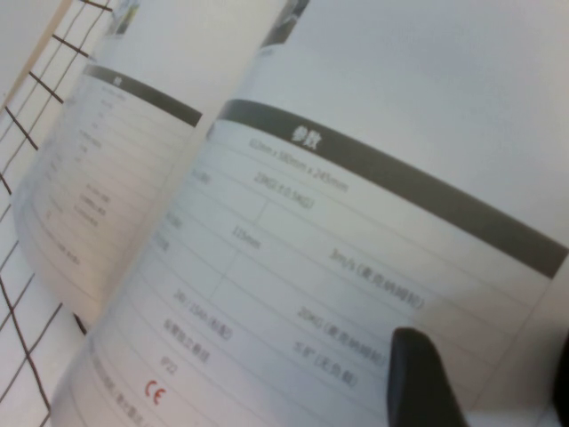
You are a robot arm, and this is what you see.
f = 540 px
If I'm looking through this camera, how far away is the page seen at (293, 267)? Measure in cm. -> 13.0 cm
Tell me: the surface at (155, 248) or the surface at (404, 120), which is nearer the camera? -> The surface at (404, 120)
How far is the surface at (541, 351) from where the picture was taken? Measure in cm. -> 12.2 cm
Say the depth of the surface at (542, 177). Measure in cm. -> 12.0 cm
